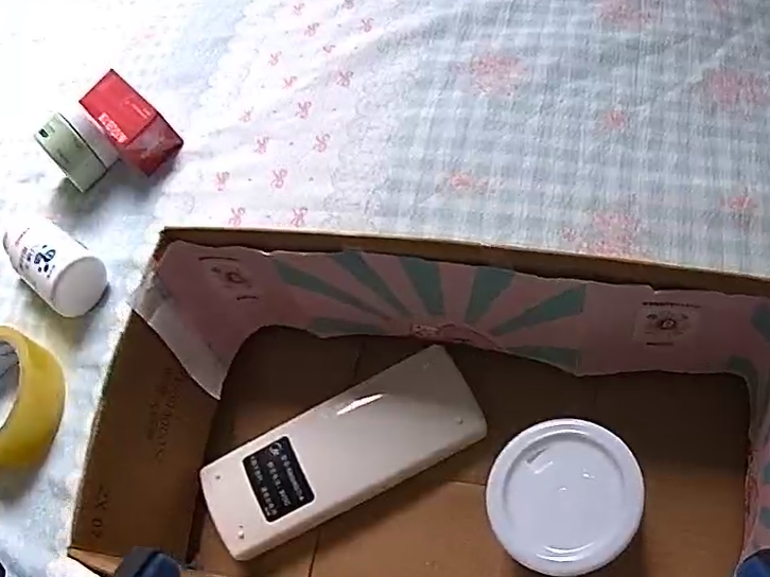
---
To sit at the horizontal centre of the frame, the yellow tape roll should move right.
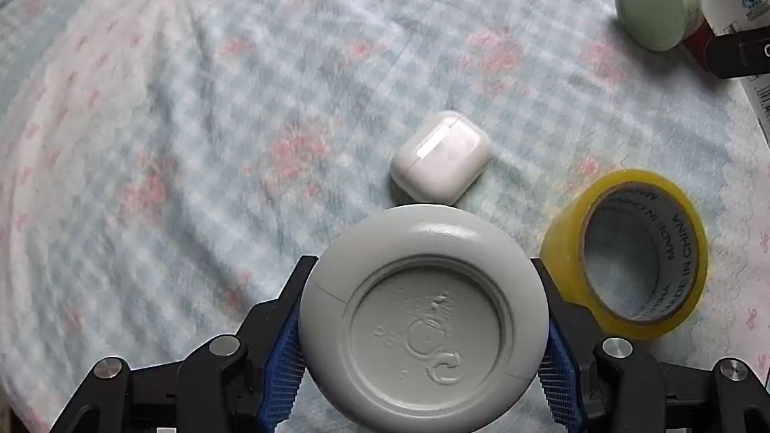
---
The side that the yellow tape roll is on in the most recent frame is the right.
